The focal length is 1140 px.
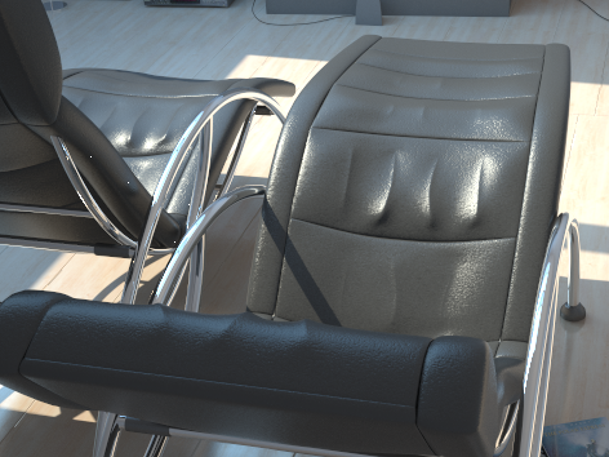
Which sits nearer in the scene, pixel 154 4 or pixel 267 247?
pixel 267 247

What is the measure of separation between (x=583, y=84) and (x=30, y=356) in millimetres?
3561

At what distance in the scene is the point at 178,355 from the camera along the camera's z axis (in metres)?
1.60

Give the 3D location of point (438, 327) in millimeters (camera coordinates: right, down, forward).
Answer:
(308, 228, 2624)

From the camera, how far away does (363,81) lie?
3051mm

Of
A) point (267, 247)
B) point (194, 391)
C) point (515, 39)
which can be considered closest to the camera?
point (194, 391)

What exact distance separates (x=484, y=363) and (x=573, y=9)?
14.4 ft

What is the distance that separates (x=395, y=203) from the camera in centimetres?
275

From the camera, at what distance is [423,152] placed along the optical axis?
2.81 meters

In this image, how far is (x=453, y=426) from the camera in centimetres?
146

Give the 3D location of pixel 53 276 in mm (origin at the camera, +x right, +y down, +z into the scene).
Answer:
(-791, 154, 3652)

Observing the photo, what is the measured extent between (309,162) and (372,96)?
288 mm

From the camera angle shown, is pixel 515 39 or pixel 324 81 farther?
pixel 515 39

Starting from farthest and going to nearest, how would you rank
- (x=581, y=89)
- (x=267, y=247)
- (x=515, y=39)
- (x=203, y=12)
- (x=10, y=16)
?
(x=203, y=12)
(x=515, y=39)
(x=581, y=89)
(x=267, y=247)
(x=10, y=16)

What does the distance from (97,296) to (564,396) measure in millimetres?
1456

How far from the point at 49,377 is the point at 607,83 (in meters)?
3.61

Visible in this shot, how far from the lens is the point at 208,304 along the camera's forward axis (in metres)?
3.45

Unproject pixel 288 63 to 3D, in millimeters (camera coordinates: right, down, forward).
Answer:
(-70, -738, 5166)

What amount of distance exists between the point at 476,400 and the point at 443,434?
0.20ft

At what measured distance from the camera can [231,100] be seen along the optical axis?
3.19 meters

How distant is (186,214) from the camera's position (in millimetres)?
3111

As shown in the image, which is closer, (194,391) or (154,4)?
(194,391)

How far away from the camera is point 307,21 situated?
566 centimetres
